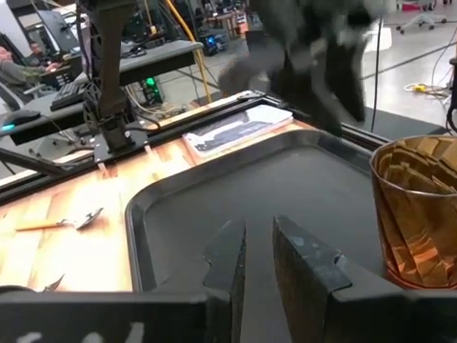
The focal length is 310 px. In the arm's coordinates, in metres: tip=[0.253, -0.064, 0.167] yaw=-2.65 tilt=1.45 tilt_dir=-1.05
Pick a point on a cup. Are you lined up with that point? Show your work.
Cup: at (437, 210)
Spot straight below the gripper: below the image
Error right in the image: about 0.117 m
Error up in the image: about 0.089 m
Image right, in the arm's axes = (cos(yaw), sin(yaw)) = (cos(-2.65), sin(-2.65)) = (-0.882, -0.472)
Image up, in the arm's axes = (-sin(yaw), cos(yaw)) = (0.472, -0.882)
Move = error right * image right + error up * image up = 0.117 * (-0.882, -0.472) + 0.089 * (0.472, -0.882) = (-0.061, -0.134) m
New position = tip + move = (0.253, -0.064) + (-0.061, -0.134) = (0.192, -0.198) m
Distance to move = sqrt((-0.061)^2 + (-0.134)^2) = 0.147 m
Lined up (within 0.02 m)? 0.147 >= 0.02, so no
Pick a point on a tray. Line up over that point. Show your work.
Tray: at (216, 214)
Spot straight below the gripper: below the image
Error right in the image: about -0.078 m
Error up in the image: about 0.283 m
Image right, in the arm's axes = (cos(yaw), sin(yaw)) = (cos(-2.65), sin(-2.65)) = (-0.882, -0.472)
Image up, in the arm's axes = (-sin(yaw), cos(yaw)) = (0.472, -0.882)
Move = error right * image right + error up * image up = -0.078 * (-0.882, -0.472) + 0.283 * (0.472, -0.882) = (0.202, -0.213) m
New position = tip + move = (0.253, -0.064) + (0.202, -0.213) = (0.455, -0.277) m
Distance to move = sqrt(0.202^2 + (-0.213)^2) = 0.294 m
Lined up already (within 0.02 m)? 0.294 >= 0.02, so no
